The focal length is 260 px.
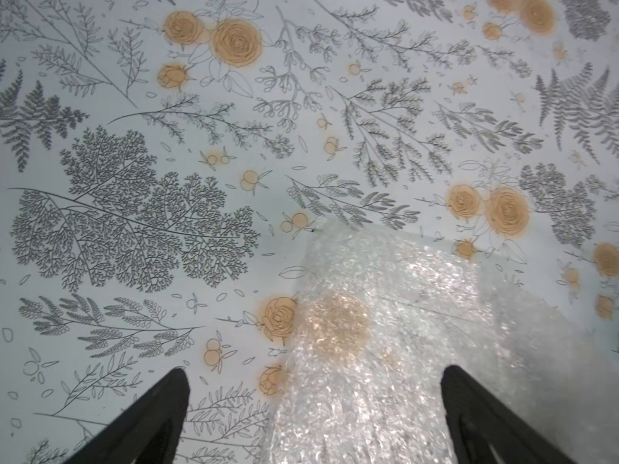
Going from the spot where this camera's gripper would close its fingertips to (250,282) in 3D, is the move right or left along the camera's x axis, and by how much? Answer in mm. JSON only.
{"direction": "left", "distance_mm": 43}

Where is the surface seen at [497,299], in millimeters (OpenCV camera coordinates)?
(154, 51, 212)

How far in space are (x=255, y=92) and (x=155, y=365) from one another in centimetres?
19.5

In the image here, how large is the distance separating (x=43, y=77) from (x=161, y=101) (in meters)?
0.078

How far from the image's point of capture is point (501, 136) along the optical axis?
23.1 cm

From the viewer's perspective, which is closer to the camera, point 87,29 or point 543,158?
point 87,29

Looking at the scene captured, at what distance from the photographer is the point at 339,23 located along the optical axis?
0.221 m

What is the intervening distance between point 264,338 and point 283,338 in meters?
0.013

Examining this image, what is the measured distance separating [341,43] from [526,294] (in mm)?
251

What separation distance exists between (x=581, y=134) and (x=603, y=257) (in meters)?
0.109

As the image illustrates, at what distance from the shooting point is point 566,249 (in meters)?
0.226

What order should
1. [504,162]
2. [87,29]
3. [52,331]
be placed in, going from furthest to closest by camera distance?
[504,162] → [87,29] → [52,331]

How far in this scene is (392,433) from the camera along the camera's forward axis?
0.188 metres

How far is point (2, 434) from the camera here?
0.516 feet

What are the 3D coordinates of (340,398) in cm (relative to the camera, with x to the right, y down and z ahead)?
(2.2, 11.0, 18.5)

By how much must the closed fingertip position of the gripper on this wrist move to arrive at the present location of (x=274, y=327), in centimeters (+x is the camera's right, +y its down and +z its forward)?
(-2.6, 1.3, 9.0)

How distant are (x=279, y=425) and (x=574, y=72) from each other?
39.4 cm

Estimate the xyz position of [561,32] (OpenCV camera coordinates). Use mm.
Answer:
(249, -185, 254)

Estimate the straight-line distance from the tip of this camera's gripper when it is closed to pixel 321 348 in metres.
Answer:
0.097

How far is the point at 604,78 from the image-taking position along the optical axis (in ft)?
0.838

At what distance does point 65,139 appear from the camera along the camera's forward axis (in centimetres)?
18.1

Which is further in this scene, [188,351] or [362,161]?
[362,161]

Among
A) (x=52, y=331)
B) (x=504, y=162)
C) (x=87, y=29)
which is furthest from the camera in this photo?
(x=504, y=162)

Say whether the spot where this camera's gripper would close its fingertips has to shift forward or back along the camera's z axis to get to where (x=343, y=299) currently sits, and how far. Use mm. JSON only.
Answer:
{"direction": "forward", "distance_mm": 99}

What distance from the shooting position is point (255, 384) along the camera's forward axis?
0.179 meters

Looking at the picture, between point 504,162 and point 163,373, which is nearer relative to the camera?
point 163,373

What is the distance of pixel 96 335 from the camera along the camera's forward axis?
170mm
